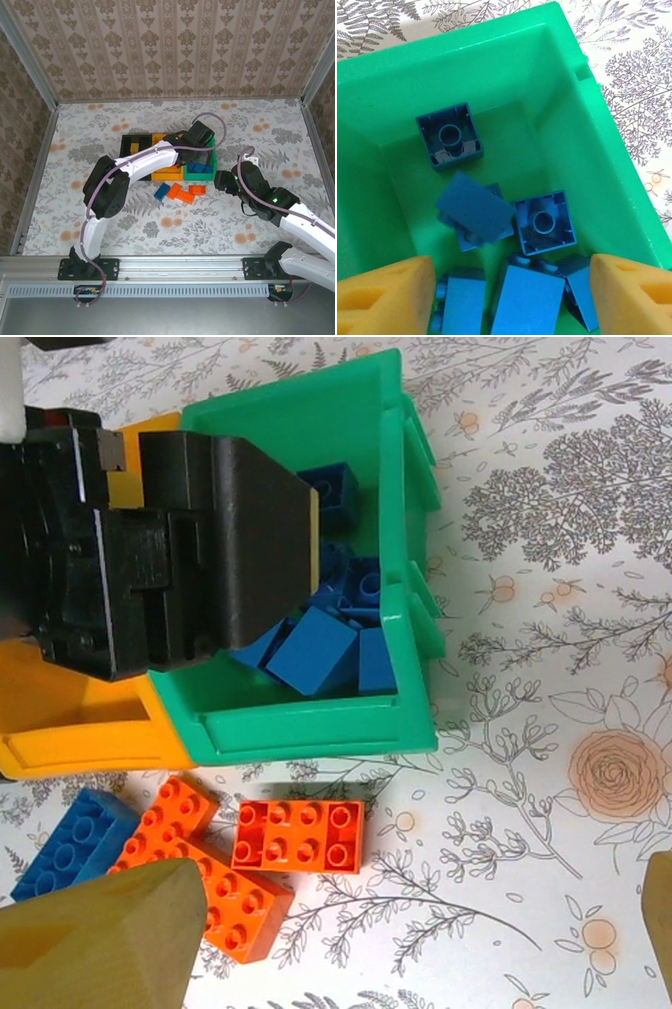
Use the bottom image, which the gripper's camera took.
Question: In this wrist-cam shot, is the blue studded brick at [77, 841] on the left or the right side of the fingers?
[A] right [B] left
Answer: B

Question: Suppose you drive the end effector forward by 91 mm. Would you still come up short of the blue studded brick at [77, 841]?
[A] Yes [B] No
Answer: A

